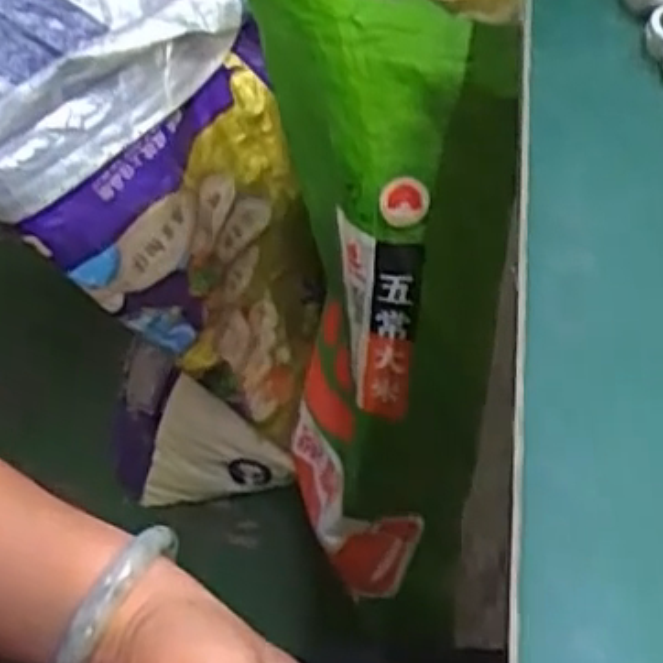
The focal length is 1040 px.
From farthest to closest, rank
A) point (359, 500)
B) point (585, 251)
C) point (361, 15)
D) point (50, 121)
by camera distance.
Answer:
point (359, 500) → point (50, 121) → point (361, 15) → point (585, 251)

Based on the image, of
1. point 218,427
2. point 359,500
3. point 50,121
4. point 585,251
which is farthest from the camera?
point 218,427

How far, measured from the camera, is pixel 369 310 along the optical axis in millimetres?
652

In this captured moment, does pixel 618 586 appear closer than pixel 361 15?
Yes

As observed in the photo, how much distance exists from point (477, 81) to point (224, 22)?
0.844 feet

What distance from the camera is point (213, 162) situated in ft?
2.698

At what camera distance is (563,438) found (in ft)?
0.883

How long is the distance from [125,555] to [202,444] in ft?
2.062

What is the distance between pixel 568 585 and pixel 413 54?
36.5 cm

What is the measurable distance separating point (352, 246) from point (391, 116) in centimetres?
9.3

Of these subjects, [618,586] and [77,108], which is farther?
[77,108]

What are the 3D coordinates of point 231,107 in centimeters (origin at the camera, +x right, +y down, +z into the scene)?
(-7.8, -17.5, 80.6)

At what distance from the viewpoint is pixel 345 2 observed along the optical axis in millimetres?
529

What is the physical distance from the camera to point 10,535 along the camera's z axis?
1.213 ft

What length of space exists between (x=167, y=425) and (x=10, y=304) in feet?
1.281

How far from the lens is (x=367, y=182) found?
584mm

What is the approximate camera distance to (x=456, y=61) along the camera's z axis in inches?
21.51

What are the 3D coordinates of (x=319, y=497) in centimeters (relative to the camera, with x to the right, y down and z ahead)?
(-1.0, 13.7, 87.3)

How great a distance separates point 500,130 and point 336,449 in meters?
0.342

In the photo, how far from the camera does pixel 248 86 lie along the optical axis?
31.83 inches

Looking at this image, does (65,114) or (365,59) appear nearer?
(365,59)

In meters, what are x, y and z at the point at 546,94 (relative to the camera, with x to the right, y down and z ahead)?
(0.072, -0.079, 0.346)

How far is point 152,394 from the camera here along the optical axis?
3.272 ft
